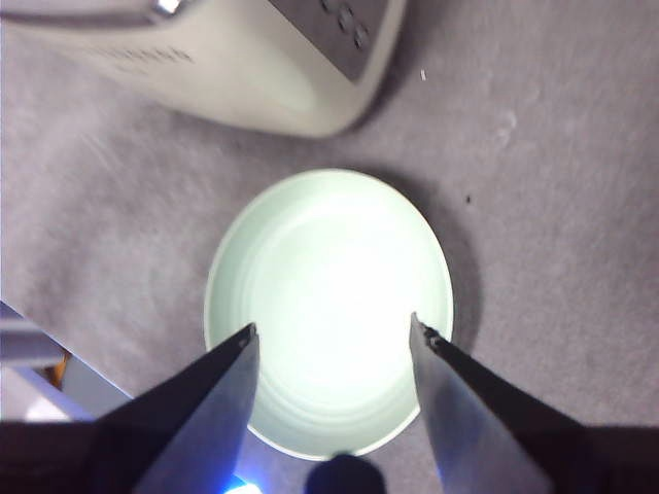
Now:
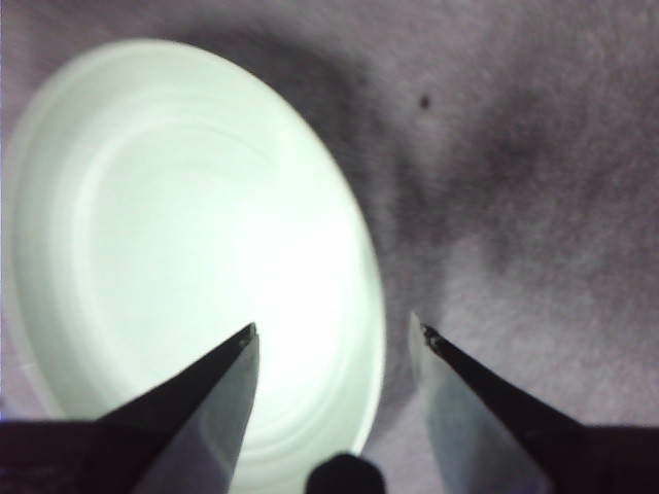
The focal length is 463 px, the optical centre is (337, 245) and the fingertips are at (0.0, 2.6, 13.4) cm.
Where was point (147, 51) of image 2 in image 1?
[311, 177]
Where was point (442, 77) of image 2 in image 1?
[477, 187]
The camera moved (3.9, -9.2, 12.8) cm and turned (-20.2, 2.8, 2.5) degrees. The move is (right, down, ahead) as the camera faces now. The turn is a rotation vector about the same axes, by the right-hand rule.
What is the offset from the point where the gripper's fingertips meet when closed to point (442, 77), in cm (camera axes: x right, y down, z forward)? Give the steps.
In image 1: (477, 187)
Lens distortion: small
With the camera's turn undone = (477, 187) rotated by (20.2, -2.8, -2.5) degrees = (461, 1)
Parallax in y = 1 - 77 = -76 px
Pixels from centre = 1 - 245 = -244 px
Depth = (focal length × move down - pixels from centre × move ahead) / parallax = (463 × (-9.2) - (-244) × 12.8) / (-76) = (-4259.6 - (-3123.2)) / (-76) = -1136.4 / (-76) = 15.0 cm
Right of the camera = (x - centre x) × depth / focal length = (442 - 337) × 15.0 / 463 = 3.4 cm
Down from the camera = (y - centre y) × depth / focal length = (77 - 245) × 15.0 / 463 = -5.4 cm
Offset = (right, down, depth) - fingertips = (3.4, -5.4, 15.0) - (0.0, 2.6, 13.4) = (3.4, -8.0, 1.6) cm
Would the fingertips close on that exact spot? no
